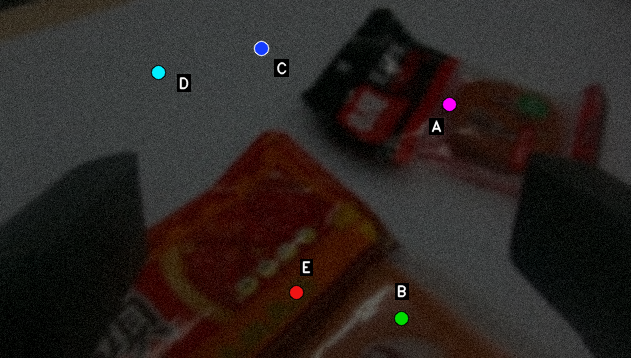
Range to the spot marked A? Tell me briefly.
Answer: 258 millimetres.
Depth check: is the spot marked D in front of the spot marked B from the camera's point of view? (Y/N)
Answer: N
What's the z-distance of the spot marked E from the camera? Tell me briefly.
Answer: Estimated at 183 millimetres.
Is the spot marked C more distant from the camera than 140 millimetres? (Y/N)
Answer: Y
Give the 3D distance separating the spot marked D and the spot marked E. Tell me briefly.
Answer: Somewhere around 177 millimetres.
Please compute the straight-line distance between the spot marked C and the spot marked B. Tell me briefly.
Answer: About 206 millimetres apart.
